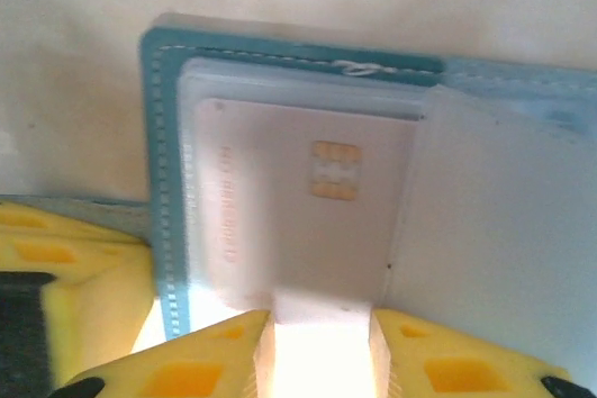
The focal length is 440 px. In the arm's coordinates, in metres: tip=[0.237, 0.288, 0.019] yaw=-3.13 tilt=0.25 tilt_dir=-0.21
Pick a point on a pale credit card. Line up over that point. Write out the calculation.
Pale credit card: pixel (298, 204)
Where the gripper would land: (327, 318)
Error right in the image ≈ -0.007 m
Error up in the image ≈ 0.028 m
Image right, in the arm's axes = (cos(yaw), sin(yaw)) = (cos(-3.13), sin(-3.13)) = (-1.000, -0.012)
Image up, in the arm's axes = (-sin(yaw), cos(yaw)) = (0.012, -1.000)
Move = error right × image right + error up × image up = -0.007 × (-1.000, -0.012) + 0.028 × (0.012, -1.000) = (0.007, -0.028) m
New position = tip + move = (0.237, 0.288) + (0.007, -0.028) = (0.244, 0.260) m
Length of the move = √(0.007² + (-0.028)²) = 0.029 m
Lined up already (within 0.02 m)? 0.029 ≥ 0.02, so no
